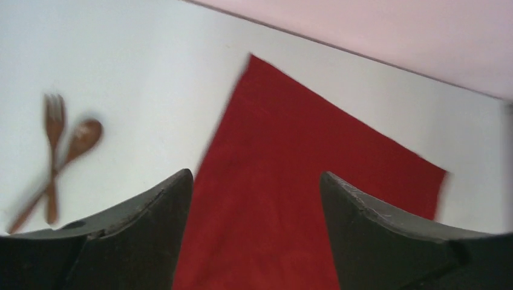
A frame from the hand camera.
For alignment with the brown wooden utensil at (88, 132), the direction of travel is left.
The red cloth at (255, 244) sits 291 millimeters from the gripper's fingertips.
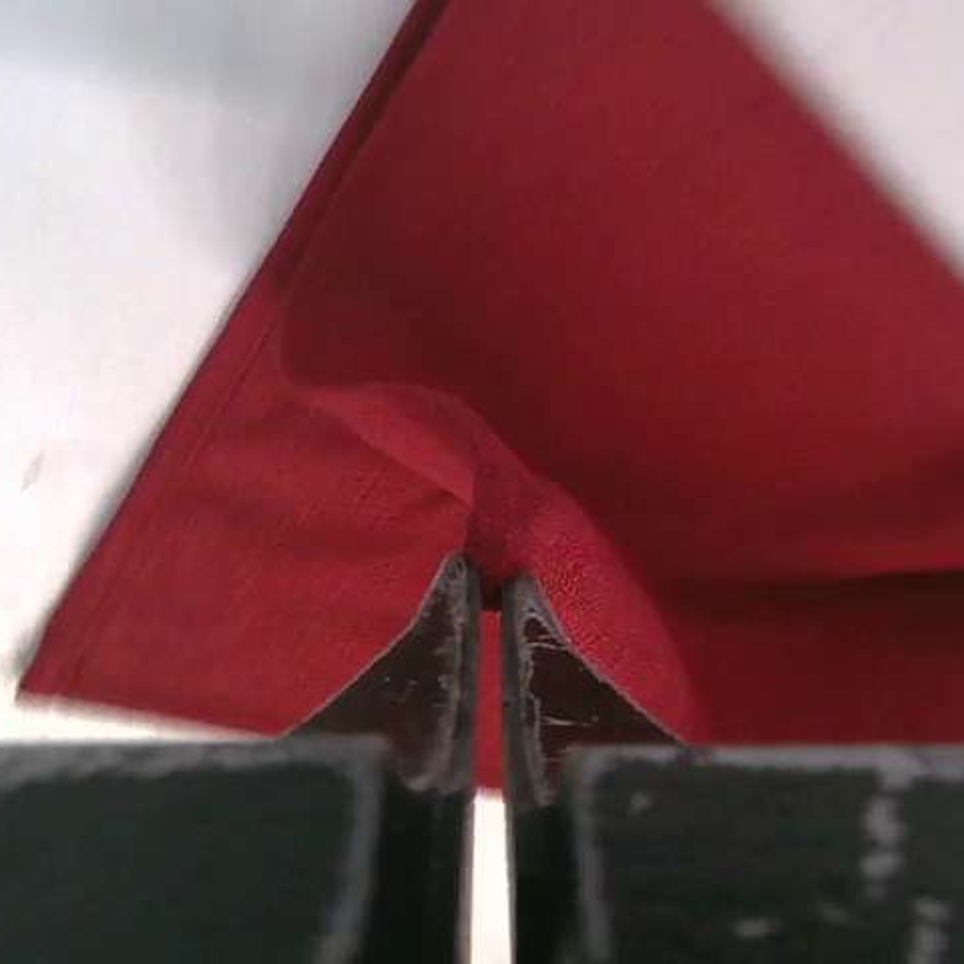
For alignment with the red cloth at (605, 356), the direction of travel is right.
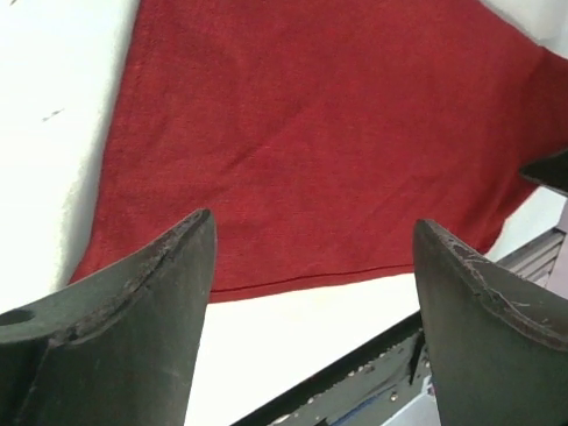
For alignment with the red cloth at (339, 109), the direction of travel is right.
